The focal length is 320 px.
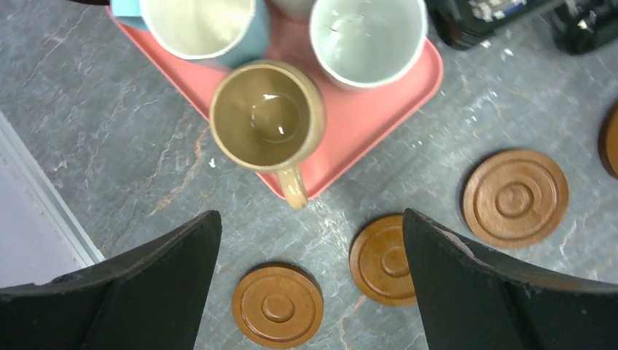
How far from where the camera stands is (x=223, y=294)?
384 millimetres

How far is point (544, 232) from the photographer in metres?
0.34

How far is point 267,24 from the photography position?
0.28 m

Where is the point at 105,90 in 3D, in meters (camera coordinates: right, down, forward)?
(-0.231, -0.095, 0.345)

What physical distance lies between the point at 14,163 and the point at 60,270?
0.455 feet

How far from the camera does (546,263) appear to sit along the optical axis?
1.166 ft

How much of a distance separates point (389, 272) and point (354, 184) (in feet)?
0.36

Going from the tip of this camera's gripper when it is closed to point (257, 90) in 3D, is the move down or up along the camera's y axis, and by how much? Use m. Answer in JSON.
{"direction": "up", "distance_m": 0.103}

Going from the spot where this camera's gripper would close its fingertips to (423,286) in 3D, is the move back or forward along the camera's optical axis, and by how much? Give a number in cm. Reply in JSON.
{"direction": "back", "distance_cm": 3.0}

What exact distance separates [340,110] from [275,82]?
3.04 inches

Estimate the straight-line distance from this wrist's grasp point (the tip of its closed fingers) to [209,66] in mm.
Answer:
173

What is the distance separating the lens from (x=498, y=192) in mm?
336

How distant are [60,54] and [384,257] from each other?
42.2cm

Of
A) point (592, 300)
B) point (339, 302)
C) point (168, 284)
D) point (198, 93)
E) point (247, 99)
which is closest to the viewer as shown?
point (592, 300)

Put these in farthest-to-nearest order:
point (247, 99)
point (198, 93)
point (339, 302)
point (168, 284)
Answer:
point (339, 302) → point (198, 93) → point (247, 99) → point (168, 284)

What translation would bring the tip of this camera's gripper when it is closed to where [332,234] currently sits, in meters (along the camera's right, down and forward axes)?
(0.023, 0.049, 0.213)

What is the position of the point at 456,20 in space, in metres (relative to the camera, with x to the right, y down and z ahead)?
(0.122, -0.134, 0.268)

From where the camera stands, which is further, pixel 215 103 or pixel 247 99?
pixel 247 99

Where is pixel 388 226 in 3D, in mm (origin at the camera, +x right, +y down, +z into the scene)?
(82, 56, 348)

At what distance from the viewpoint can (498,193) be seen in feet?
1.10

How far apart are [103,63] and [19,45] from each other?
0.309 feet

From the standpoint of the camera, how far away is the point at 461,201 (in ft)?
1.12

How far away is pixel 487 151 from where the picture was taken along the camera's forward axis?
336mm

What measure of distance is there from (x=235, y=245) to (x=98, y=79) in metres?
0.24

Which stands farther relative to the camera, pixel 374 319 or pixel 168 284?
pixel 374 319

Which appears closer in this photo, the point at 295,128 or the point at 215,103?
the point at 215,103

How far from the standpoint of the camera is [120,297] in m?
0.07
